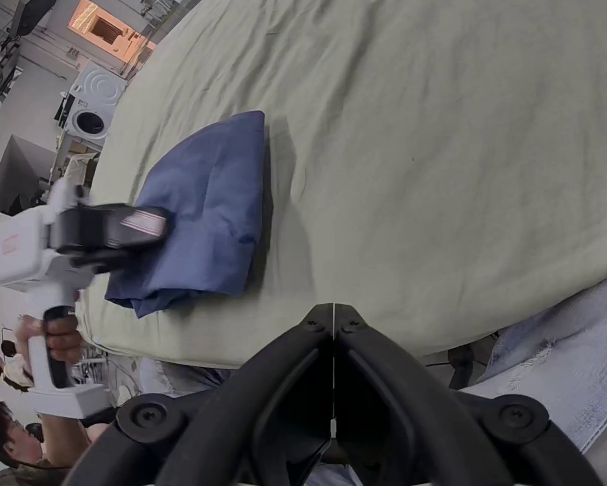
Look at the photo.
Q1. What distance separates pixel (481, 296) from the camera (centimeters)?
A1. 12.2 cm.

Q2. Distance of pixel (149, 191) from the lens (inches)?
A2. 9.6 in.

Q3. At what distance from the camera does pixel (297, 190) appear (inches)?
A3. 8.1 in.

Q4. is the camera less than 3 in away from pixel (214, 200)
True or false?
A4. False.

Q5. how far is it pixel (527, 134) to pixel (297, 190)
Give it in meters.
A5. 0.170 m.

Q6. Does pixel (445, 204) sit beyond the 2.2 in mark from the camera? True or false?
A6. True.

